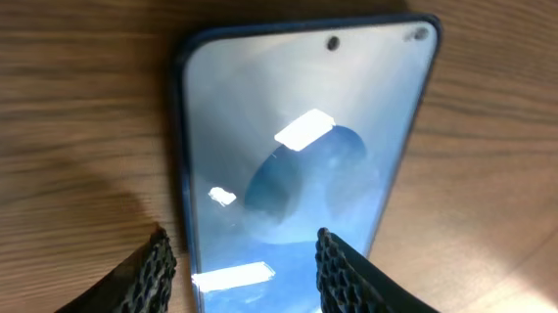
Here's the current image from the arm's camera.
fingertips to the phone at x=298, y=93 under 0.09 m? yes
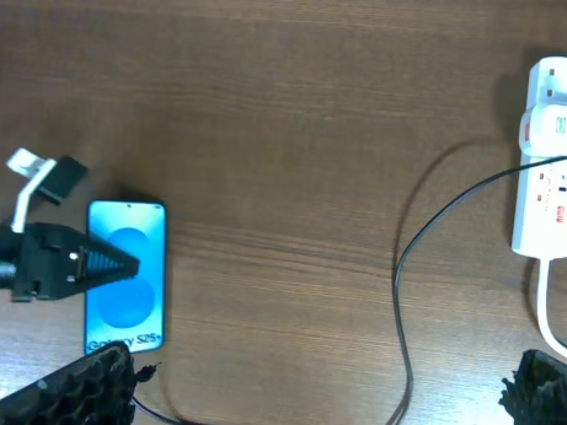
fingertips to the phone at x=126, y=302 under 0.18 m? no
